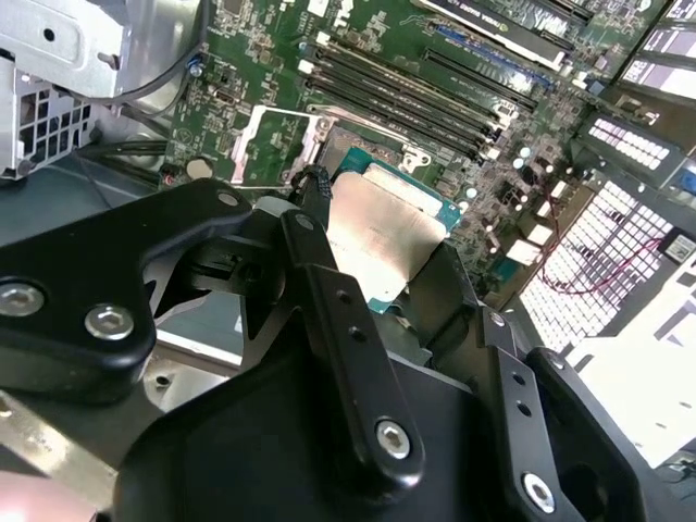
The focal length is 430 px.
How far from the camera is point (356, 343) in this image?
0.08m

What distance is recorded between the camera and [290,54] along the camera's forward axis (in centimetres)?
30.3

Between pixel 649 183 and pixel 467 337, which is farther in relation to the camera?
pixel 649 183

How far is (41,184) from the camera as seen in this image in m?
0.32

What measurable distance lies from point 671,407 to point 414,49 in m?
0.50

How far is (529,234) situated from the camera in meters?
0.34

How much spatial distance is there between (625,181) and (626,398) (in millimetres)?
328

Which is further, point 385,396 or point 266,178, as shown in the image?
point 266,178

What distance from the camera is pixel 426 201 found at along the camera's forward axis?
0.16 m

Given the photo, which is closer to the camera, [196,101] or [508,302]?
[196,101]

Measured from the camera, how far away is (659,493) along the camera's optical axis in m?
0.08

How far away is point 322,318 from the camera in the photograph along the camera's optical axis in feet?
0.27

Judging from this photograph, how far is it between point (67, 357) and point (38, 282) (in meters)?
0.01

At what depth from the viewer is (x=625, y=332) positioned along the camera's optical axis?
23.0 cm

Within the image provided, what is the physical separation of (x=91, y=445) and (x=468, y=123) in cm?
31.7

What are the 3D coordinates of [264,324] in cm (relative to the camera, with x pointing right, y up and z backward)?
(-2.0, -1.6, -10.5)

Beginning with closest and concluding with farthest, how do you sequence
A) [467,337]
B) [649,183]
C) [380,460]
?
1. [380,460]
2. [467,337]
3. [649,183]

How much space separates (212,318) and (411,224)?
16.2 centimetres

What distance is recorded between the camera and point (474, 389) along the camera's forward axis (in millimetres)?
97

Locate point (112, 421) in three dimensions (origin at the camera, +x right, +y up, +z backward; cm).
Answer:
(-3.5, -2.4, -6.3)

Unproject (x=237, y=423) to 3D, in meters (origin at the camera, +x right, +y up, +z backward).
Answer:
(-0.016, -0.024, -0.063)

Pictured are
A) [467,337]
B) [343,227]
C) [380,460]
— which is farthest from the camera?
[343,227]

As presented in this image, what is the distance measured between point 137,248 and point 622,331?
0.24 metres
